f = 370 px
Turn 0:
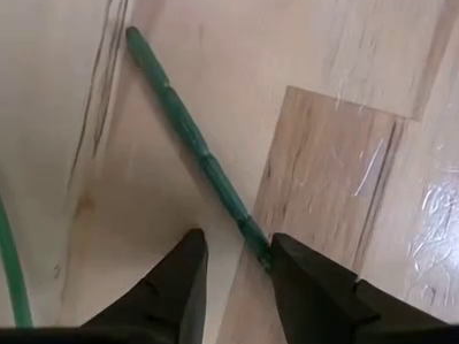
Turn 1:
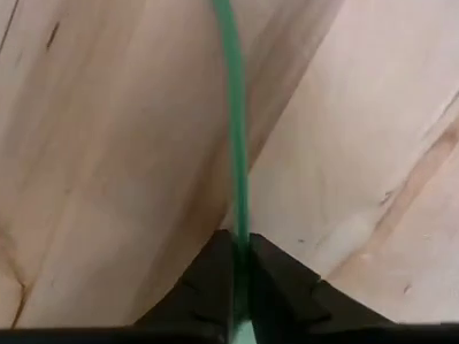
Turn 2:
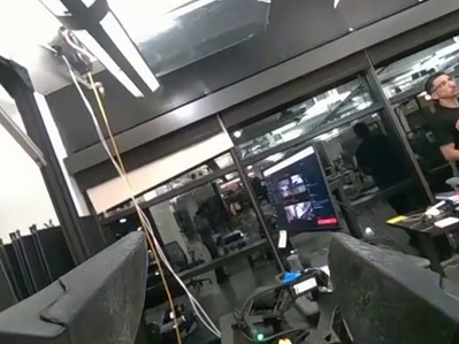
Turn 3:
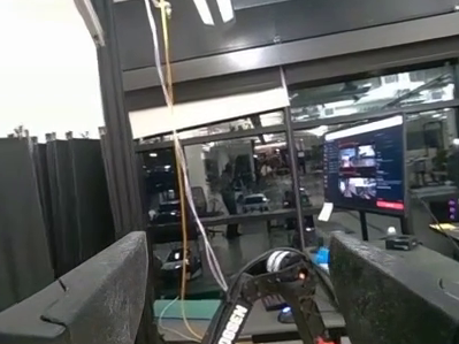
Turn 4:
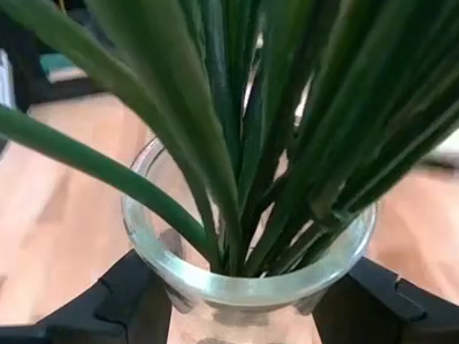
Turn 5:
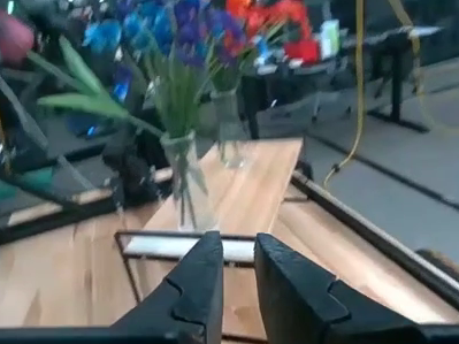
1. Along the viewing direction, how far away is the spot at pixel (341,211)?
0.760 meters.
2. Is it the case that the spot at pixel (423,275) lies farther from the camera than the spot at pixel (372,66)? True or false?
False.
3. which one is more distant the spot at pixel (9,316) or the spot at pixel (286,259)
The spot at pixel (9,316).
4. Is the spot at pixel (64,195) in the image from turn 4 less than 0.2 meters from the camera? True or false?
False.
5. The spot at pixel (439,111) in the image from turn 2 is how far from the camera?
3.610 meters.
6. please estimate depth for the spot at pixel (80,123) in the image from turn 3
2.927 meters.
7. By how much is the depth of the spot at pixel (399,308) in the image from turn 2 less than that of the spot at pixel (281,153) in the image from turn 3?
3.509 meters.
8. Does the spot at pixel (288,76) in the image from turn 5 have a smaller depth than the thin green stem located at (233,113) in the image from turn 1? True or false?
False.
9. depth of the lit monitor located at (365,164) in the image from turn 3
1.319 meters.
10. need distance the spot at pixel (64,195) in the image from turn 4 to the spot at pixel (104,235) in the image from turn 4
0.106 meters.
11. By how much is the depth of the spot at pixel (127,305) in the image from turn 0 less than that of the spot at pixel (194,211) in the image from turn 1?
0.047 meters.
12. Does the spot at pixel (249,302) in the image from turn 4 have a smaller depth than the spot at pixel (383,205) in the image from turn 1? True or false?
True.
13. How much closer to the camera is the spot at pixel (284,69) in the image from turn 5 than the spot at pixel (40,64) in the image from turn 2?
0.695 meters.
